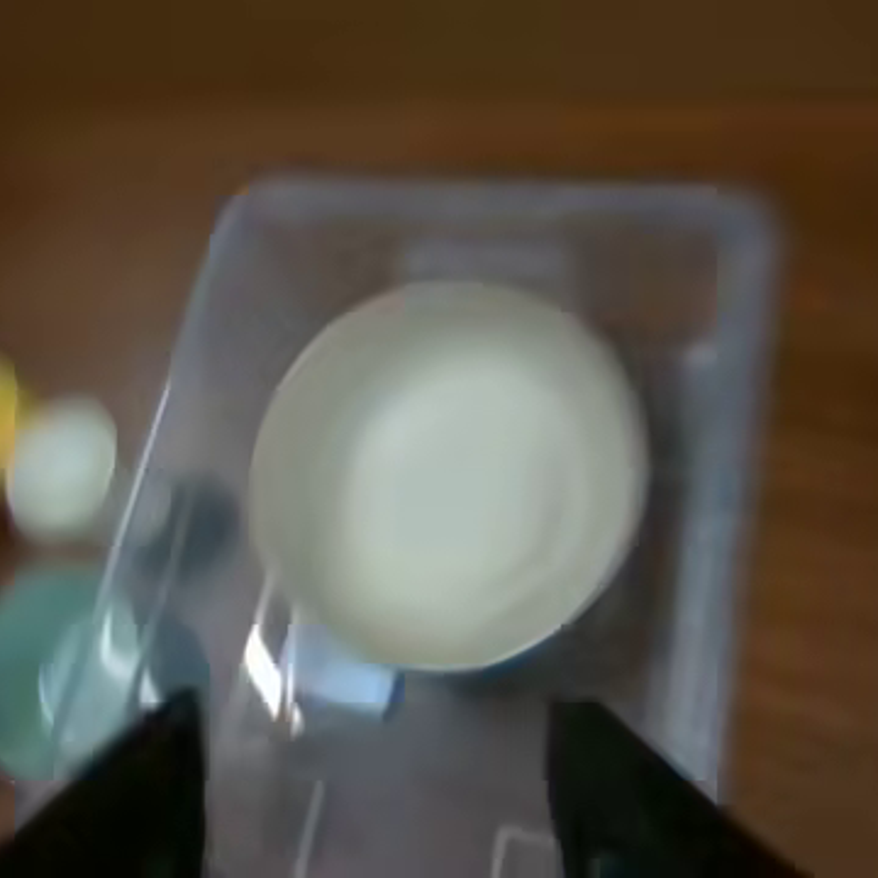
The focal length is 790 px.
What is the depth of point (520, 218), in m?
0.362
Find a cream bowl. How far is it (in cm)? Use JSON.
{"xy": [452, 471], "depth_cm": 43.9}
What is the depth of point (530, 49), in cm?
51.4
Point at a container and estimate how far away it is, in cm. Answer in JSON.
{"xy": [728, 491], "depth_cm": 32.5}
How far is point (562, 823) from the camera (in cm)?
8.8
